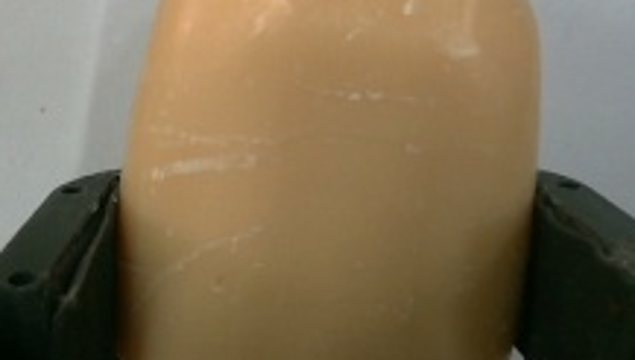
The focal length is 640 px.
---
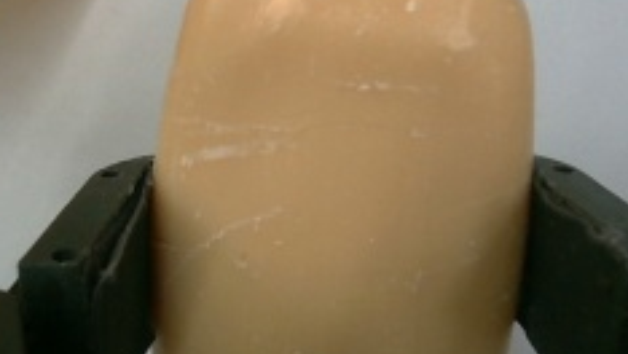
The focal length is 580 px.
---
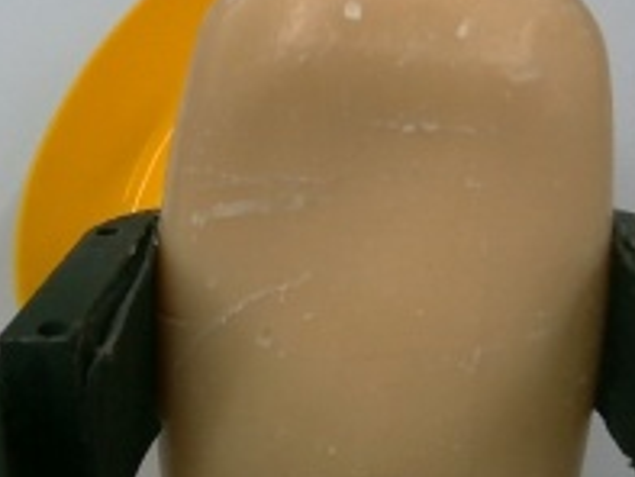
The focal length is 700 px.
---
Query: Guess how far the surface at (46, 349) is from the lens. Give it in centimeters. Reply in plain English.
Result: The camera is separated from the surface at (46, 349) by 6.7 cm.
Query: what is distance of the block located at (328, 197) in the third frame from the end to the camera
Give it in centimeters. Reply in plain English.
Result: The scene depth at the block located at (328, 197) in the third frame from the end is 7.7 cm.
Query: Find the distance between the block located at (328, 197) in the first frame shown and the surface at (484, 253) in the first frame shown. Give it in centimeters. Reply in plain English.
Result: The vector from the block located at (328, 197) in the first frame shown to the surface at (484, 253) in the first frame shown has a length of 2.2 cm.
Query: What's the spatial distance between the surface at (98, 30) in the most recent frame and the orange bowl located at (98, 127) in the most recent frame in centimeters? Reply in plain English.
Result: The surface at (98, 30) in the most recent frame and the orange bowl located at (98, 127) in the most recent frame are 8.4 cm apart.
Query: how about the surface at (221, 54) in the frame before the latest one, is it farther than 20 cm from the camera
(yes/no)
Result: No
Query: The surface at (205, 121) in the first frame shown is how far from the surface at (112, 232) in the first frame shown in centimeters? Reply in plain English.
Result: The estimated distance from the surface at (205, 121) in the first frame shown to the surface at (112, 232) in the first frame shown is 2.2 cm.
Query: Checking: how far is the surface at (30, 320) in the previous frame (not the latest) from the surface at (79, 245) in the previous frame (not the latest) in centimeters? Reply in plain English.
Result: The estimated distance from the surface at (79, 245) in the previous frame (not the latest) to the surface at (30, 320) in the previous frame (not the latest) is 1.0 cm.
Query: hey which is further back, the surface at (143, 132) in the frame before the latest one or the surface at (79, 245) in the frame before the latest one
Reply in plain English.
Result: Depth comparison of the surface at (143, 132) in the frame before the latest one and the surface at (79, 245) in the frame before the latest one: the farther is the surface at (143, 132) in the frame before the latest one.
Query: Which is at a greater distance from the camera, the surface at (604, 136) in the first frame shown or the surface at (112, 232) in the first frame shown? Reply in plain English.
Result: Between the surface at (604, 136) in the first frame shown and the surface at (112, 232) in the first frame shown, the more distant from the lens is the surface at (604, 136) in the first frame shown.
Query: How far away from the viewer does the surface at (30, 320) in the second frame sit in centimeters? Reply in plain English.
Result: The surface at (30, 320) in the second frame is at a depth of 6.7 cm.
